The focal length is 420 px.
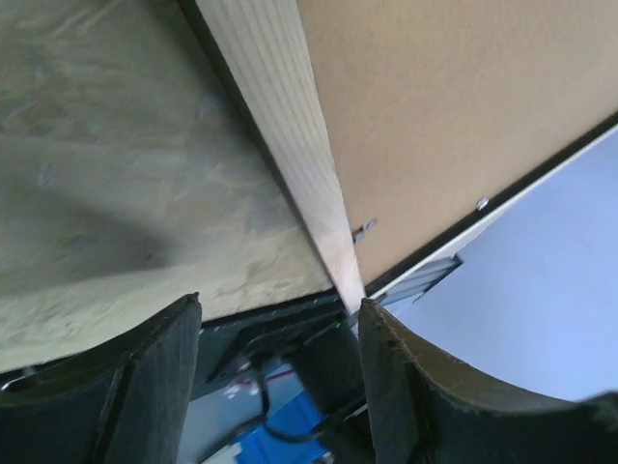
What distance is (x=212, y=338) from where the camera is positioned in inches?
9.65

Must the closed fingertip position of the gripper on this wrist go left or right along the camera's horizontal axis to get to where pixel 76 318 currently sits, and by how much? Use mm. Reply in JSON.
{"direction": "left", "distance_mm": 72}

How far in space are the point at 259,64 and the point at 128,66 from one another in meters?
0.027

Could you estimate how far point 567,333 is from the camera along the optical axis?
0.504m

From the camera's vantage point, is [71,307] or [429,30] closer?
[429,30]

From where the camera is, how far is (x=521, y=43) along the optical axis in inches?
5.91

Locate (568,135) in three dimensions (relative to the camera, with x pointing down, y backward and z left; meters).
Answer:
(-0.069, -0.297, -0.185)

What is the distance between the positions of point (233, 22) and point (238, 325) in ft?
0.681

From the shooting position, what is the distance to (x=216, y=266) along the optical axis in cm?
17.4

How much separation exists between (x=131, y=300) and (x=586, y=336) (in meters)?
0.529

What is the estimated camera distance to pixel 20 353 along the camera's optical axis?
0.143 metres

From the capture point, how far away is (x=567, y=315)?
50.3 cm

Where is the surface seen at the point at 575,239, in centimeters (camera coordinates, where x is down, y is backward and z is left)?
(0.9, -49.4, -31.7)

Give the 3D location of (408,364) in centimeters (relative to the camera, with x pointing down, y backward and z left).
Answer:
(2.7, -8.5, -2.0)

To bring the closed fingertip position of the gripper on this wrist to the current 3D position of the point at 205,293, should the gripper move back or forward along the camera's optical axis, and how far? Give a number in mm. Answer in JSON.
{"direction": "forward", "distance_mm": 42}

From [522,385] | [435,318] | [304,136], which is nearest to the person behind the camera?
[304,136]

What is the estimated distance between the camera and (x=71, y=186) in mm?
97

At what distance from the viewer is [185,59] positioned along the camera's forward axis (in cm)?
8.8

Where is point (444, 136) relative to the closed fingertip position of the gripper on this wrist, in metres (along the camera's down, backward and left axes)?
(-0.066, -0.030, -0.068)

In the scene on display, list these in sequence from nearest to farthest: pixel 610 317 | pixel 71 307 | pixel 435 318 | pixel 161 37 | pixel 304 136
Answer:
pixel 161 37
pixel 304 136
pixel 71 307
pixel 610 317
pixel 435 318

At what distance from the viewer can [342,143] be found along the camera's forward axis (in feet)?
0.447

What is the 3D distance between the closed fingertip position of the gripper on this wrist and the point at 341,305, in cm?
20.2

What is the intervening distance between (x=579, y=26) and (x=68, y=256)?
0.667ft

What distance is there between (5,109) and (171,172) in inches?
1.68

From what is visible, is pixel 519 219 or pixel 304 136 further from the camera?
pixel 519 219

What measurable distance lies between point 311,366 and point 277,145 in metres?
0.264

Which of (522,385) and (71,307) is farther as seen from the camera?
(522,385)
